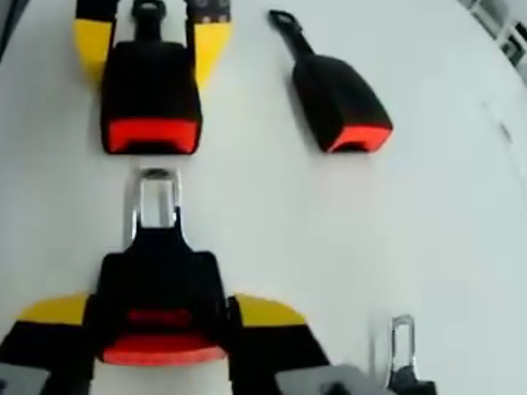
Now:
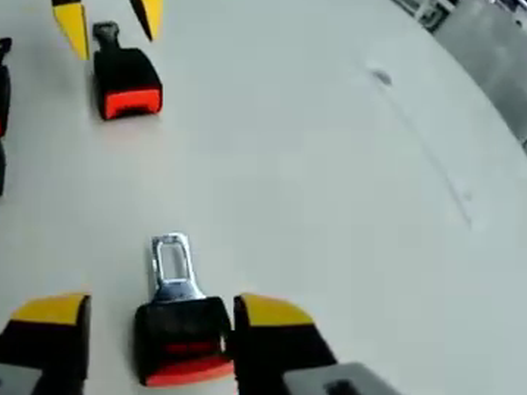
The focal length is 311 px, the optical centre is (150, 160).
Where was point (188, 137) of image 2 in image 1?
[400, 192]
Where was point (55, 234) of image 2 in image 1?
hidden
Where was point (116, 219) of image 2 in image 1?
[348, 298]
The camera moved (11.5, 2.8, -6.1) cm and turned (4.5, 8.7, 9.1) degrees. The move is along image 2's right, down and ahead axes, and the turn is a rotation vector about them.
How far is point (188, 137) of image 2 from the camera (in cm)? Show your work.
Match in image 1: (400, 192)
Lens distortion: too large to triangulate
Depth ≈ 24.2 cm
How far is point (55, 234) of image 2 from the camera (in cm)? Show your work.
Match in image 1: hidden, so can't triangulate
Depth ≈ 18.5 cm
